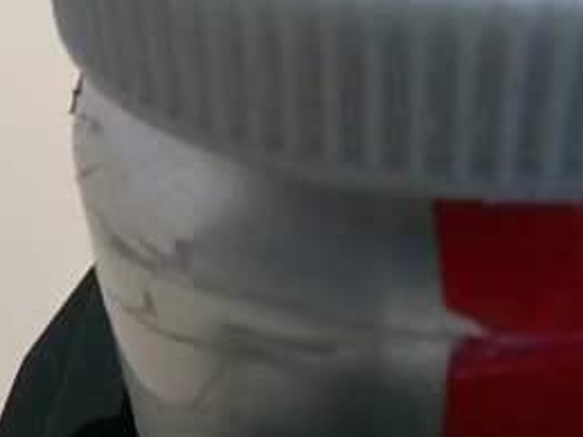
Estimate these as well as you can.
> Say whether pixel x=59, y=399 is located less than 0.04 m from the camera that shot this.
no
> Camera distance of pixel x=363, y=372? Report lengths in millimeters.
59
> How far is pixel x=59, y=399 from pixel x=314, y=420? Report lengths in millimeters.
32
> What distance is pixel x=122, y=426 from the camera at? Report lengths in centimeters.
8.3
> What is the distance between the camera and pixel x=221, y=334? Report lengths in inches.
2.5
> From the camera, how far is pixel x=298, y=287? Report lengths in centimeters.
5.9
